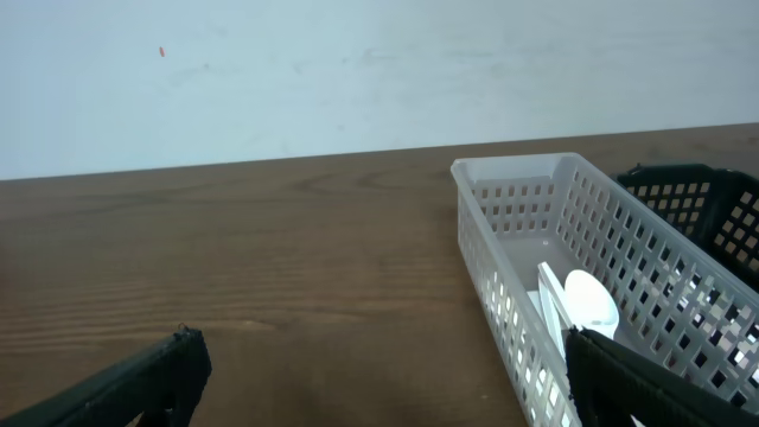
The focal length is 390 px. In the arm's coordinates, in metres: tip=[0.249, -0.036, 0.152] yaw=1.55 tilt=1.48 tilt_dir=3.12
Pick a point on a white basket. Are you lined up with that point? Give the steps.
White basket: at (521, 225)
Spot straight below the gripper: below the image
Gap right in the image ≈ 0.145 m
Gap up in the image ≈ 0.275 m
Image right, in the arm's axes = (cos(yaw), sin(yaw)) = (cos(1.55), sin(1.55)) = (0.021, 1.000)
Image up, in the arm's axes = (-sin(yaw), cos(yaw)) = (-1.000, 0.021)
Move = gap right * image right + gap up * image up = 0.145 * (0.021, 1.000) + 0.275 * (-1.000, 0.021) = (-0.272, 0.151) m
New position = tip + move = (0.249, -0.036) + (-0.272, 0.151) = (-0.023, 0.115) m
Distance to move = sqrt((-0.272)^2 + 0.151^2) = 0.311 m
Lined up (within 0.02 m)? 0.311 >= 0.02, so no
